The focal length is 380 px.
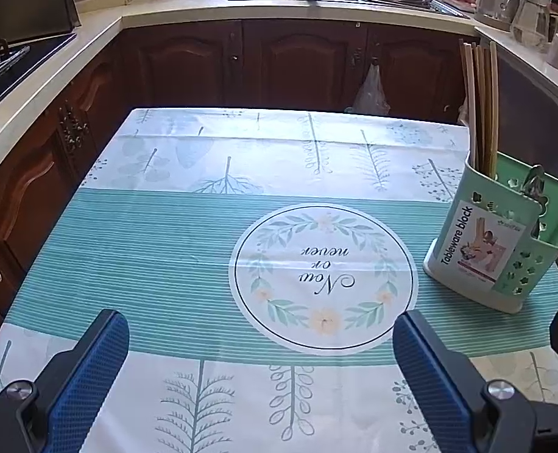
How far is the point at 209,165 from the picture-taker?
50.4 cm

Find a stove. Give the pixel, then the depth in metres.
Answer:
(16, 59), 0.608 metres

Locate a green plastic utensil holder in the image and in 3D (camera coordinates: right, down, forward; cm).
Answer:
(502,243), at (20.3, 1.8, 29.7)

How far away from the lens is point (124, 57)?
91.0cm

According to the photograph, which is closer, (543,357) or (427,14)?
(543,357)

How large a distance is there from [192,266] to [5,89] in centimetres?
49.9

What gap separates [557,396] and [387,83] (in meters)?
0.99

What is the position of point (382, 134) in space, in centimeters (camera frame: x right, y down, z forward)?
(17.0, -14.9, 58.4)

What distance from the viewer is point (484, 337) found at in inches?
12.67

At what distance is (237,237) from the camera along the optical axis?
412 millimetres

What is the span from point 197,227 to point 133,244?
77 mm

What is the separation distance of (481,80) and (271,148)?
1.050 ft

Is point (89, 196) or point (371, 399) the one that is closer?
point (371, 399)

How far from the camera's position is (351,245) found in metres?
0.41

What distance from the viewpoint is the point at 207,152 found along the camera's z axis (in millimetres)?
528

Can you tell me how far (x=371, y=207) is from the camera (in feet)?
1.49

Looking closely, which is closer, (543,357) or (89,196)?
(543,357)

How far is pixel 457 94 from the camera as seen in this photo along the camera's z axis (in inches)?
42.84

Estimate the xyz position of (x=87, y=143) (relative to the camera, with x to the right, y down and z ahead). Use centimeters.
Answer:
(-41.6, -17.7, 72.7)
